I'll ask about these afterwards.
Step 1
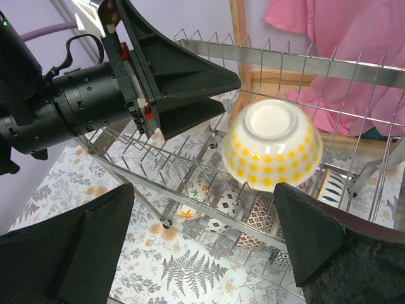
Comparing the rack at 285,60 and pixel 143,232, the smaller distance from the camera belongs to the rack at 285,60.
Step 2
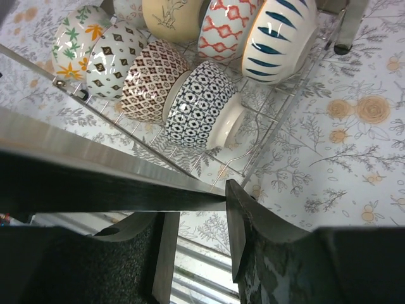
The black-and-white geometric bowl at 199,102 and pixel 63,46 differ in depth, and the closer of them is the black-and-white geometric bowl at 199,102.
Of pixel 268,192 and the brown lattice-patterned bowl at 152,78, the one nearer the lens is the brown lattice-patterned bowl at 152,78.
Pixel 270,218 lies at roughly 0.087 metres from the camera.
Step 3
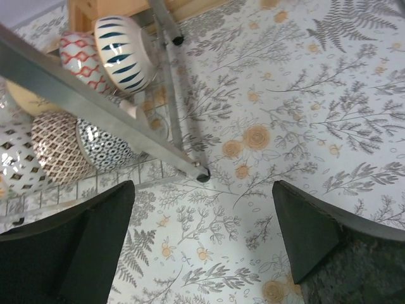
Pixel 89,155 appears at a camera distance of 0.319 metres.
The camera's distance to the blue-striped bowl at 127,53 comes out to 0.323 metres.
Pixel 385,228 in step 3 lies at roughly 0.079 metres from the camera.
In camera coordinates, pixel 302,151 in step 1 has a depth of 0.248 metres.
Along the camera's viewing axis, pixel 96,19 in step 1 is 0.220 metres out.
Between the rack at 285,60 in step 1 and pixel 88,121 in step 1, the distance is 0.275 metres.
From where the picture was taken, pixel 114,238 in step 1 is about 0.117 metres away.
